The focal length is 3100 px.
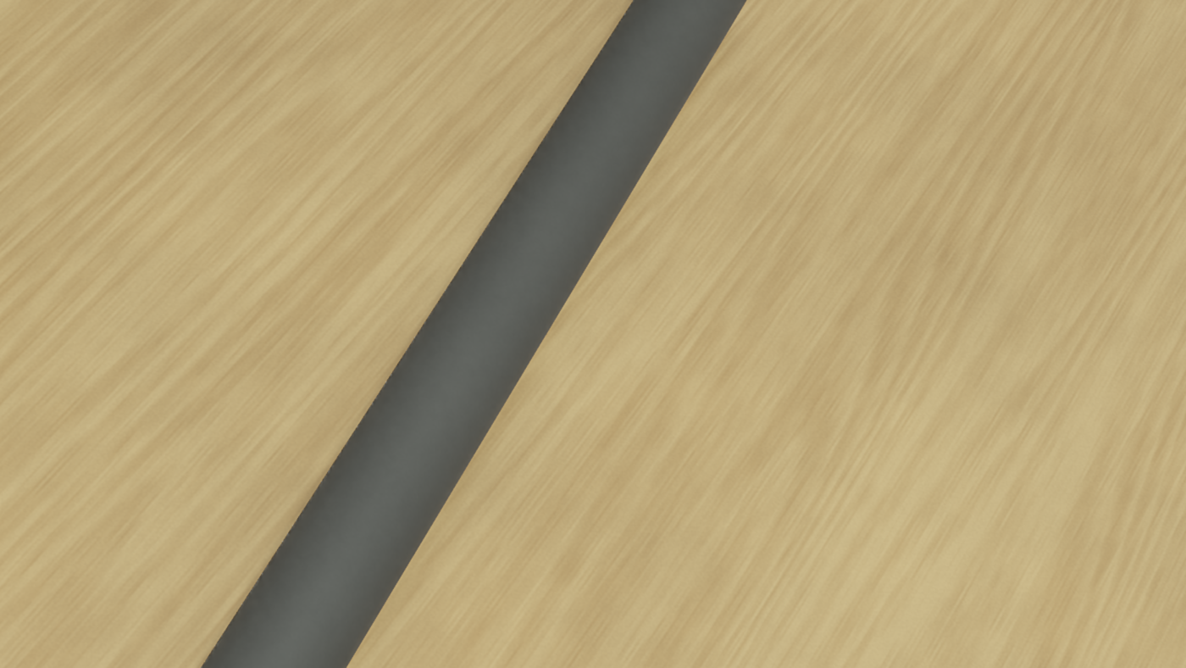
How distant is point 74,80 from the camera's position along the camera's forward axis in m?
0.728

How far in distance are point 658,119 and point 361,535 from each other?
163 mm

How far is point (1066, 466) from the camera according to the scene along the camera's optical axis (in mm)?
755

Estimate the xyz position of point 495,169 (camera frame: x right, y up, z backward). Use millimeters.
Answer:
(-24, 40, -755)

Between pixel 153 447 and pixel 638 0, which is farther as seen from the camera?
pixel 638 0

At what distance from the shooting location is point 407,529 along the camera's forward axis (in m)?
0.647

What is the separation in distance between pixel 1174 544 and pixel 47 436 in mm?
274

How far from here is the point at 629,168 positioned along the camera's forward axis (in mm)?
740

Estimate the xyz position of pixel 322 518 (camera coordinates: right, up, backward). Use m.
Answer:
(-0.056, -0.038, -0.639)

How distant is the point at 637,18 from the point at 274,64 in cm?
9.2

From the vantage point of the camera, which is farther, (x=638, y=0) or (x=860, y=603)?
(x=638, y=0)

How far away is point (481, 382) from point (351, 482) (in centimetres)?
4.5

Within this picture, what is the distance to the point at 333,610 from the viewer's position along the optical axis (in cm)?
62.4

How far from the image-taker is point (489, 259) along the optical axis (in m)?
0.702

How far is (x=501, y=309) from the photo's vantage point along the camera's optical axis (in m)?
0.690

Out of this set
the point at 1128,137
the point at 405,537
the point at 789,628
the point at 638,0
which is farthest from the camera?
the point at 1128,137

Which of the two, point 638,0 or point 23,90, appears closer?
point 23,90

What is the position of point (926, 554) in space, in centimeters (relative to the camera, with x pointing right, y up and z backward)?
(7.8, -5.1, -72.1)

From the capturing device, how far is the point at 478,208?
745 mm

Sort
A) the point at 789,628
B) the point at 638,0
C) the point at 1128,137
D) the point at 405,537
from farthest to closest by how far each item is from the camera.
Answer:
the point at 1128,137 → the point at 638,0 → the point at 789,628 → the point at 405,537

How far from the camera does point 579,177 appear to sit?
0.726 m

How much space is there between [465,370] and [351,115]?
102mm
